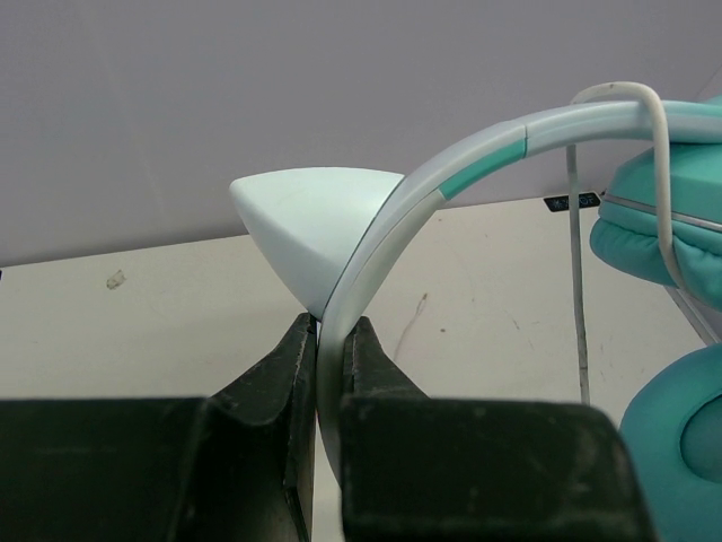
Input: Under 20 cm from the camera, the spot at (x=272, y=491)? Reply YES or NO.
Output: YES
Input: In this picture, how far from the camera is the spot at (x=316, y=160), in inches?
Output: It's roughly 24.4 in from the lens.
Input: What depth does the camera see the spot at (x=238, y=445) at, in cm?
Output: 4.7 cm, roughly.
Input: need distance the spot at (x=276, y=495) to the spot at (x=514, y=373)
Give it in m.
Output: Roughly 0.599 m in a straight line.
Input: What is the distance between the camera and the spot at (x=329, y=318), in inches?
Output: Roughly 4.8 in from the viewpoint.
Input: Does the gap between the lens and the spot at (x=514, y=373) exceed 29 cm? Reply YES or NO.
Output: YES
